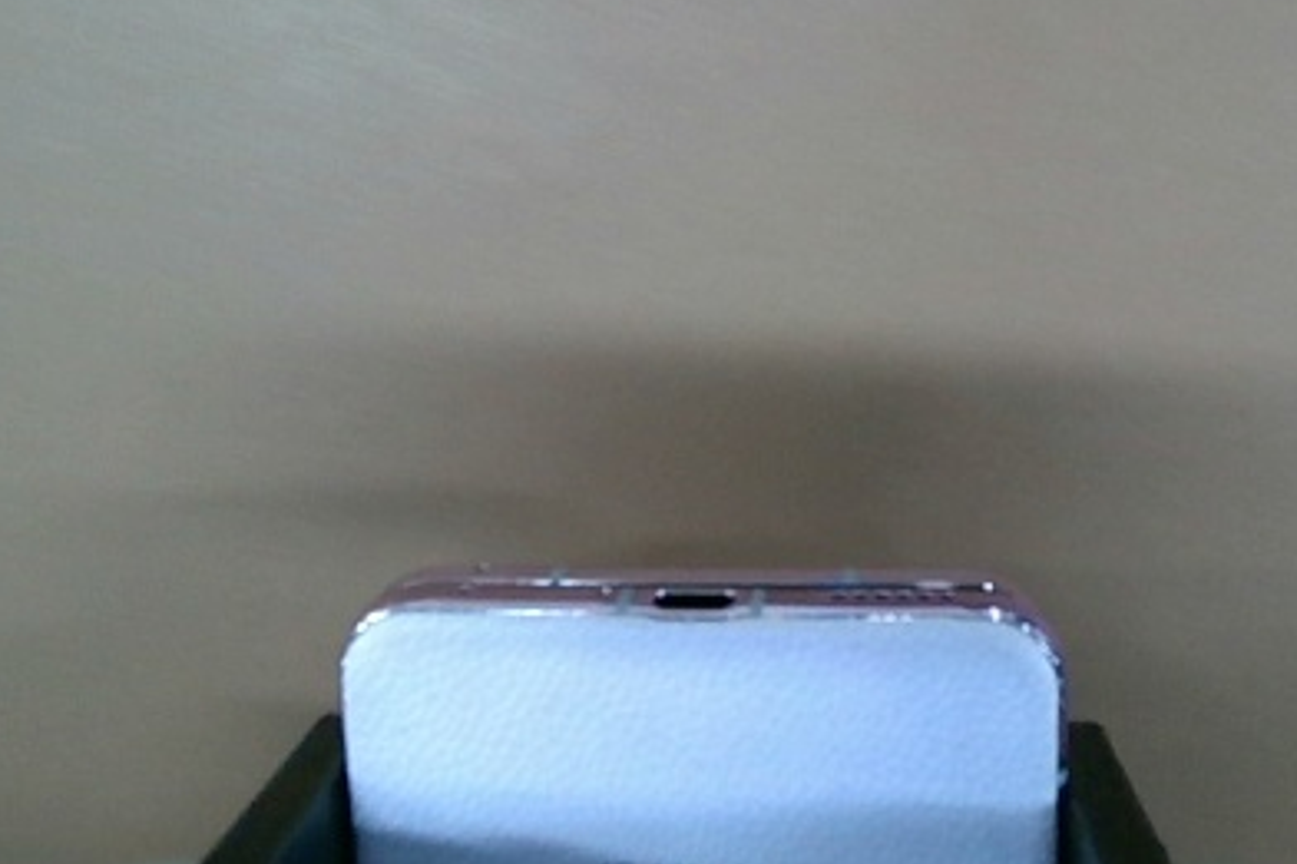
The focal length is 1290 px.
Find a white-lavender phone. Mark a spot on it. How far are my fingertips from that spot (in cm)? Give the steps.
Where the fingertips would meet: pixel (710, 764), depth ≈ 16.4 cm
White-lavender phone: pixel (683, 812), depth ≈ 12.9 cm
Ahead = object depth − fingertip depth = 12.9 − 16.4 = -3.5 cm
Right of the fingertips ≈ -0.1 cm
Down from the fingertips ≈ -0.8 cm
Straight-line distance = √(ahead² + right² + down²) = √((-3.5)² + (-0.1)² + (-0.8)²) = 3.6 cm
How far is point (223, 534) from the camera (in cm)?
19.7
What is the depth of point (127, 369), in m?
0.194
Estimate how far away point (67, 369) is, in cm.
19.3
